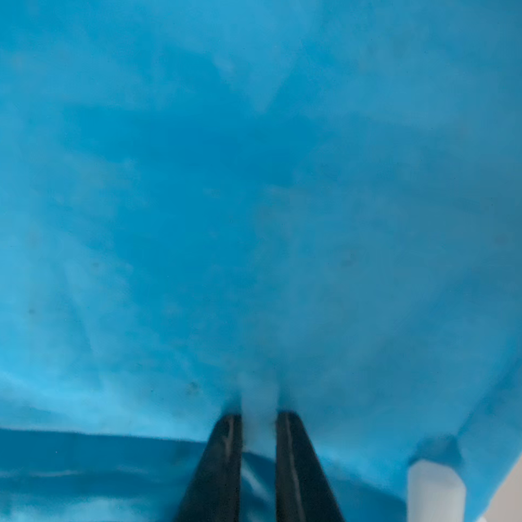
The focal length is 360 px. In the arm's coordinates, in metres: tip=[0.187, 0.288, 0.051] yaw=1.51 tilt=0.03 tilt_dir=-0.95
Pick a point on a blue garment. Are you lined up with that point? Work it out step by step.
Blue garment: at (57, 145)
Going straight down, the gripper lands at: (261, 435)
Offset right in the picture ~ -0.037 m
Offset up in the picture ~ 0.072 m
Picture right, in the arm's axes = (cos(yaw), sin(yaw)) = (cos(1.51), sin(1.51)) = (0.061, 0.998)
Picture up, in the arm's axes = (-sin(yaw), cos(yaw)) = (-0.998, 0.061)
Move = offset right * picture right + offset up * picture up = -0.037 * (0.061, 0.998) + 0.072 * (-0.998, 0.061) = (-0.074, -0.033) m
Goal = tip + move = (0.187, 0.288) + (-0.074, -0.033) = (0.113, 0.255) m
Distance to move = sqrt((-0.074)**2 + (-0.033)**2) = 0.081 m
Lined up (within 0.02 m)? 0.081 >= 0.02, so no
